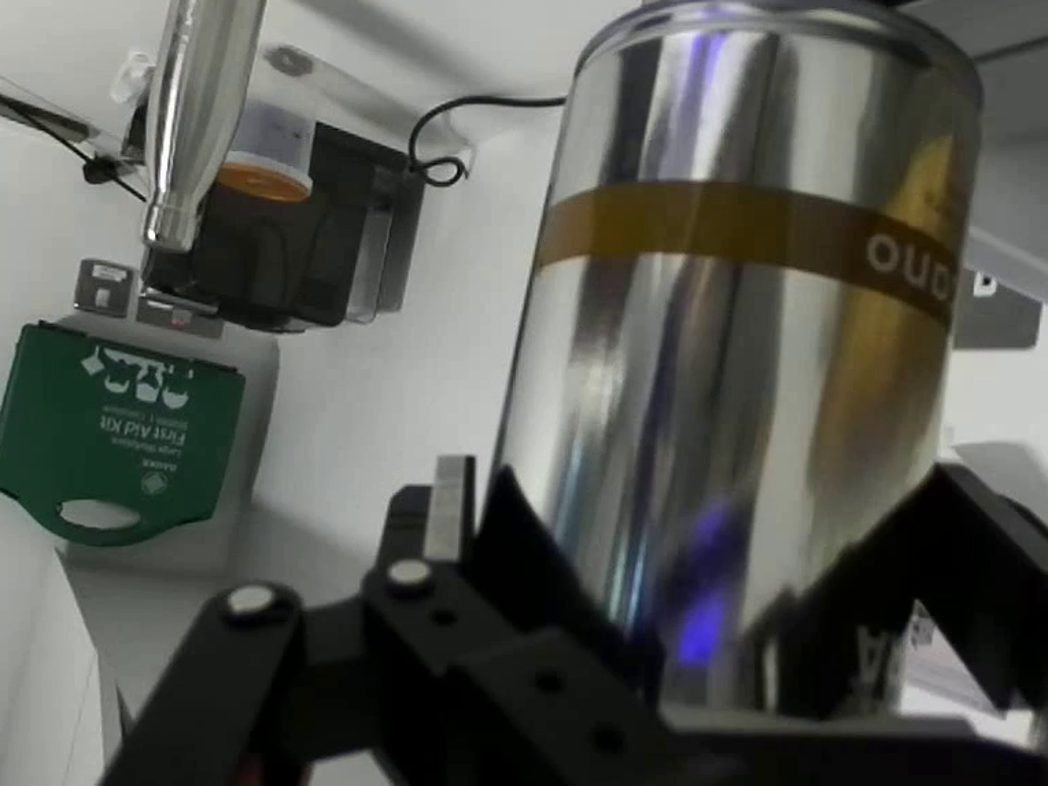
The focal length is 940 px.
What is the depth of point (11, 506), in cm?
155.8
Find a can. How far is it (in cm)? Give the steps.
Pixel: (737, 351)
Endpoints: (525, 303), (944, 390)
Span in the image = sqrt((944 - 525)^2 + (390 - 303)^2) = 428 px
Physical span: about 6.5 cm
Depth = focal length * physical span / span in the image = 940 * 6.5 / 428 = 14.3 cm
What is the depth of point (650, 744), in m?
0.083
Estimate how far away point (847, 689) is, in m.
0.133
